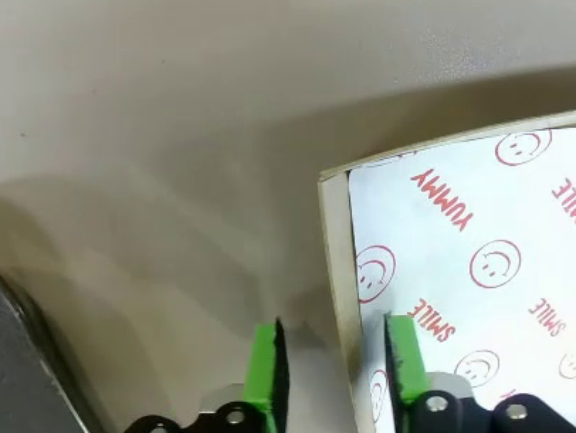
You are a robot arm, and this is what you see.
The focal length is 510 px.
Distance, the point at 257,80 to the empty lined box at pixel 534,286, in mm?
Around 113 millimeters

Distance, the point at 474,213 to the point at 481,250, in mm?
Around 13 millimeters

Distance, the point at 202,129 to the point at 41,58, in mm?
Around 53 millimeters

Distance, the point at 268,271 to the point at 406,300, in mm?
Around 45 millimeters

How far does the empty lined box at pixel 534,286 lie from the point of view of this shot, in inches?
Around 6.3 inches

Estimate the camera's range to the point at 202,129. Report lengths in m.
Around 0.141 meters

